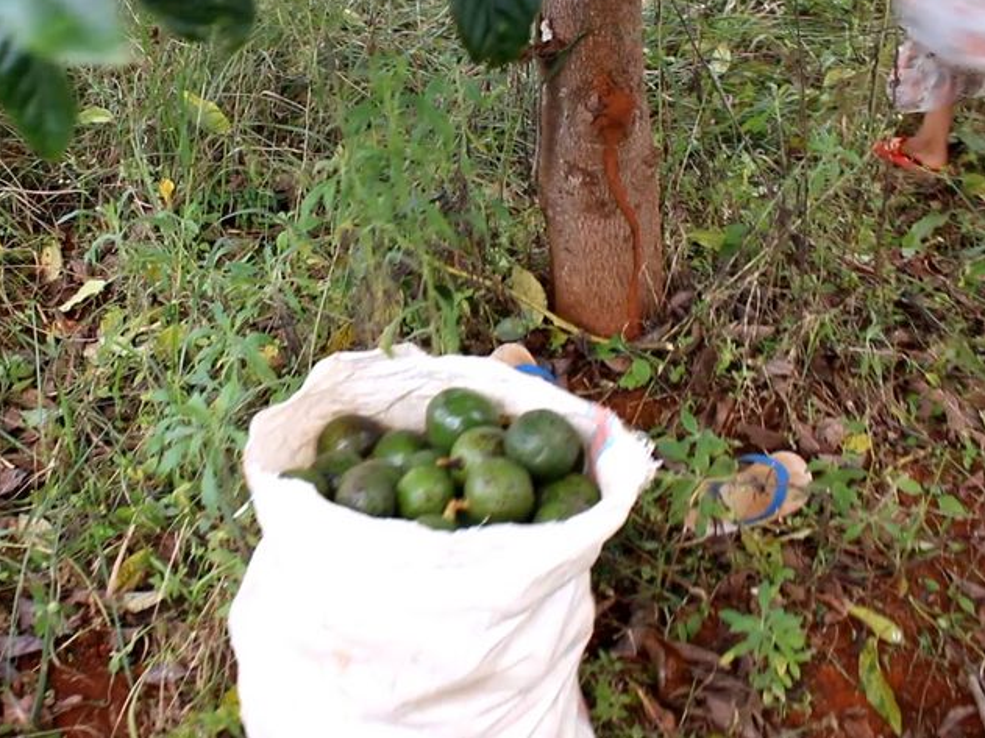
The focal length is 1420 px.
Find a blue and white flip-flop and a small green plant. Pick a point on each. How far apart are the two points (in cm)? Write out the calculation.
Blue and white flip-flop: at (756, 492), depth ≈ 215.3 cm
Small green plant: at (770, 642), depth ≈ 201.7 cm
Difference in the image plane ≈ 19.7 cm
Depth difference = 215.3 - 201.7 = 13.6 cm
Straight-line distance = sqrt(difference in the image plane^2 + depth difference^2) = sqrt(19.7^2 + 13.6^2) = 23.9 cm
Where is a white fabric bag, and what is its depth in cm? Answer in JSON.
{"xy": [419, 582], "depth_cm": 170.1}
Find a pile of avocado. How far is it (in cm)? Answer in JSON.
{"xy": [455, 467], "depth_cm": 193.4}
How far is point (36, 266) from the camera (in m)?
2.878
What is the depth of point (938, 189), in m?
2.898
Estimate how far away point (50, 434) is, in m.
2.503
